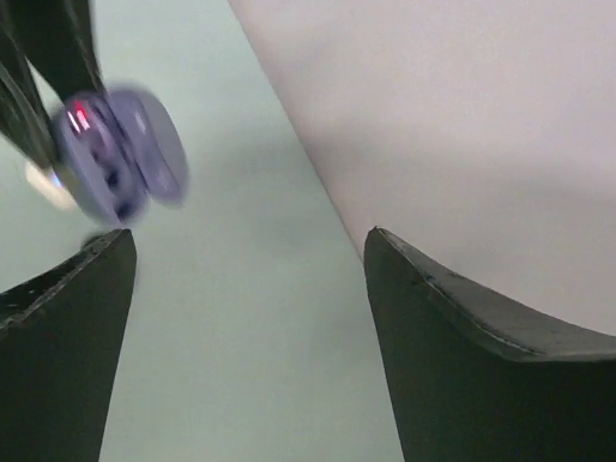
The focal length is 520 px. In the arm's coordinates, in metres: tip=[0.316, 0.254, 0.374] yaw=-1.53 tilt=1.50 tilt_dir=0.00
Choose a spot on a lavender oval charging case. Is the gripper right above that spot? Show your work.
Lavender oval charging case: pixel (121, 171)
Where the gripper would land: (8, 424)
Offset right in the image ≈ -0.020 m (measured in the arm's xy plane; from this camera angle, the point appears right of the landing spot)
Offset up in the image ≈ 0.065 m
Image right, in the arm's axes = (cos(yaw), sin(yaw)) = (cos(-1.53), sin(-1.53)) = (0.041, -0.999)
Image up, in the arm's axes = (-sin(yaw), cos(yaw)) = (0.999, 0.041)
Move = offset right · image right + offset up · image up = -0.020 · (0.041, -0.999) + 0.065 · (0.999, 0.041) = (0.064, 0.023) m
Target = tip + move = (0.316, 0.254) + (0.064, 0.023) = (0.380, 0.277) m
Length of the move = √(0.064² + 0.023²) = 0.068 m
Lined up (within 0.02 m)? 0.068 ≥ 0.02, so no
